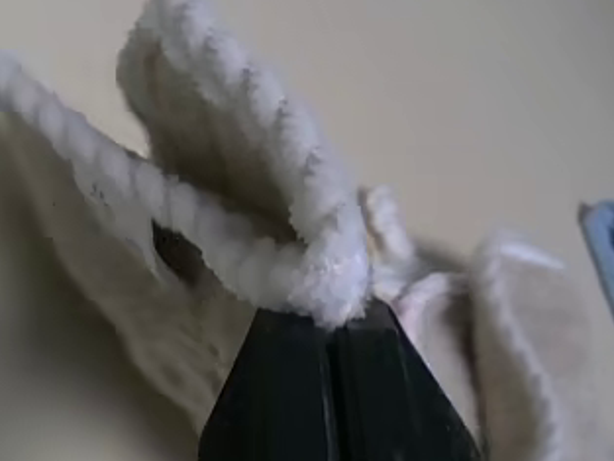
Give the range difference of point (467, 67) relative to point (99, 418).
A. 30 centimetres
B. 21 centimetres
C. 43 centimetres
A
Give the range difference of point (491, 246) relative to point (32, 69).
A. 21 centimetres
B. 5 centimetres
C. 3 centimetres
D. 10 centimetres
D
Give me the range from the camera to point (301, 303).
A. 10 centimetres
B. 22 centimetres
A
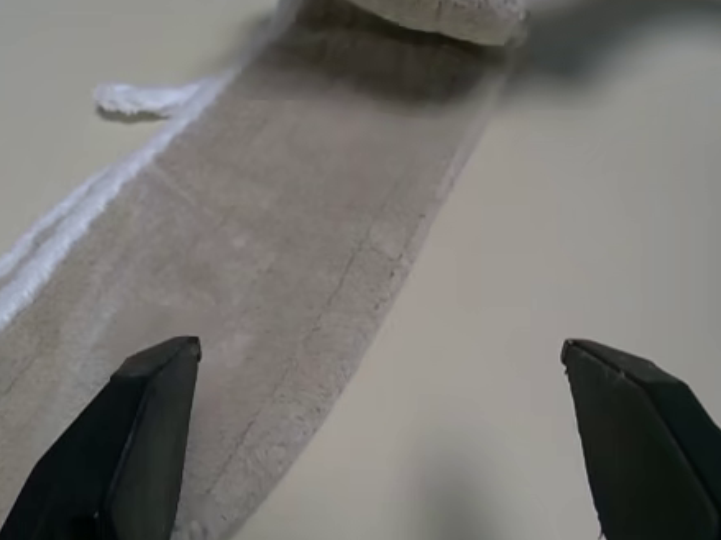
Give the range difference of point (473, 281) relative to point (28, 486).
A. 16 centimetres
B. 27 centimetres
C. 9 centimetres
A
Give me the range from the camera to point (457, 25).
A. 16 centimetres
B. 29 centimetres
C. 9 centimetres
D. 53 centimetres
B
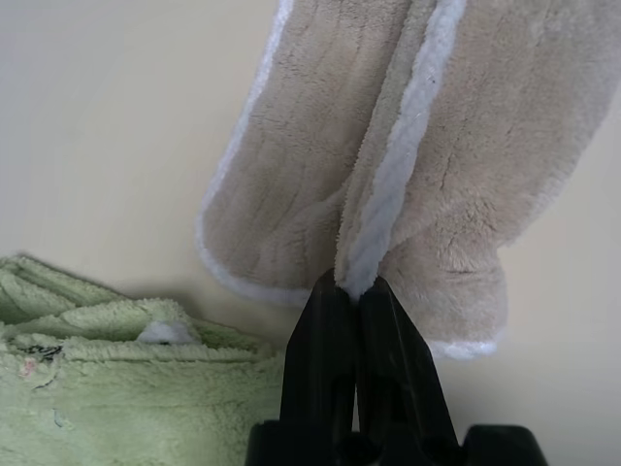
Give the range difference of point (217, 139) relative to point (363, 94).
A. 6 centimetres
B. 3 centimetres
B
Give me the range from the camera to point (503, 263).
A. 23 centimetres
B. 14 centimetres
C. 8 centimetres
D. 39 centimetres
B
